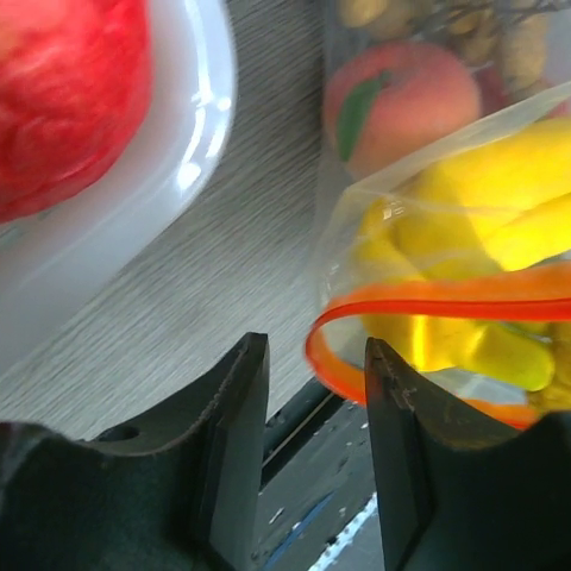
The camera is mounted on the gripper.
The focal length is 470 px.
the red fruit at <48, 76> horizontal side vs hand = left
